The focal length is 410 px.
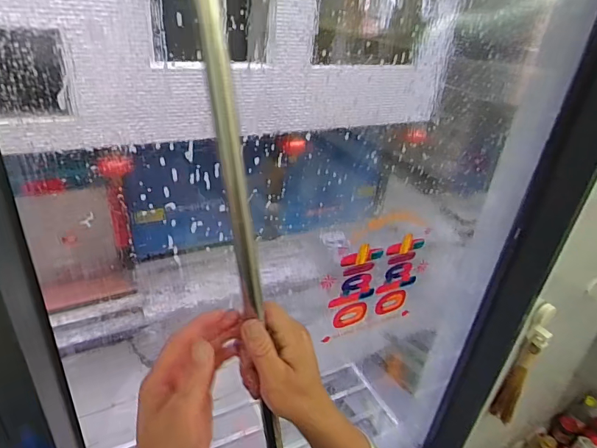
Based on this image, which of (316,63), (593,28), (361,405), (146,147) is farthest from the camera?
(361,405)

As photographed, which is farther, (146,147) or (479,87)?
(479,87)

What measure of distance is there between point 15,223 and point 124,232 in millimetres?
121

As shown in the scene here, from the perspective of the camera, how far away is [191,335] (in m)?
0.354

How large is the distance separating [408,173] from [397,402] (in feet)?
4.359

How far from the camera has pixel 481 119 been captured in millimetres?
738

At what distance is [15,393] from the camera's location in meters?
0.427

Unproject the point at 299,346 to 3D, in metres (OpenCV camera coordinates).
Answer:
(0.001, 0.113, 0.378)

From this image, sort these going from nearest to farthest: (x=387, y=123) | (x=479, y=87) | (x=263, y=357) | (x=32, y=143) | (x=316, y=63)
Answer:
(x=263, y=357), (x=32, y=143), (x=316, y=63), (x=387, y=123), (x=479, y=87)

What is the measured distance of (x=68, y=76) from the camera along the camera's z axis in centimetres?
42.7

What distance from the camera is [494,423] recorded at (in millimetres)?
1271

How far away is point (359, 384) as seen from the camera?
196.1 centimetres

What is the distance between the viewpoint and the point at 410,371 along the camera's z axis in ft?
5.299

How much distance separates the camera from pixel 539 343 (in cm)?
108.4

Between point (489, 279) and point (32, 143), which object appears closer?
point (32, 143)

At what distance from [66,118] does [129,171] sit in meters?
0.083

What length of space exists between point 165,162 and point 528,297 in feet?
3.185

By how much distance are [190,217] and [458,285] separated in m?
0.929

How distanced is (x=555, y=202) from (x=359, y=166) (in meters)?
0.552

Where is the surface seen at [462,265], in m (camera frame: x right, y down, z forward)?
(0.463, 0.116, 1.163)

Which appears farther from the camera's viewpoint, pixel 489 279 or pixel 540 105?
pixel 489 279

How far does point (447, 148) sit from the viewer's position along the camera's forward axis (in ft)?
2.413

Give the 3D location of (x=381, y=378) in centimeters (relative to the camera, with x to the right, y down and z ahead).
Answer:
(35.7, 66.4, 177.1)
